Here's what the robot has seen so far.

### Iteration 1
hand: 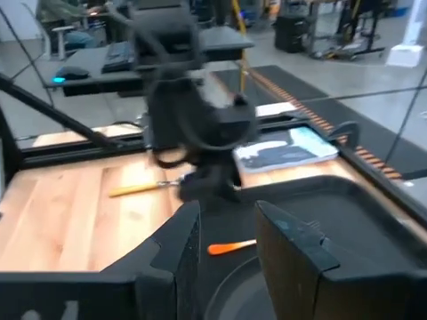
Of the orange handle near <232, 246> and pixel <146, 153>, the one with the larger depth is pixel <146, 153>.
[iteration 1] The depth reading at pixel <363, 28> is 490 cm.

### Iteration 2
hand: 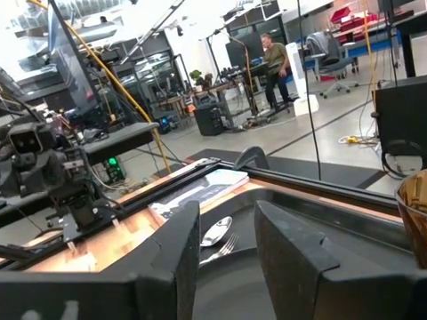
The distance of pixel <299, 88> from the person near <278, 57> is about 68 cm.
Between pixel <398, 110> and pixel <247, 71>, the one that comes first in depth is pixel <398, 110>.
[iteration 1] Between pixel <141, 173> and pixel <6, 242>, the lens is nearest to pixel <6, 242>.
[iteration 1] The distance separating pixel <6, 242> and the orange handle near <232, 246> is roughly 38 cm.
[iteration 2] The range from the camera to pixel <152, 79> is 561 cm.
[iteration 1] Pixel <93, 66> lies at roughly 115 cm from the camera.
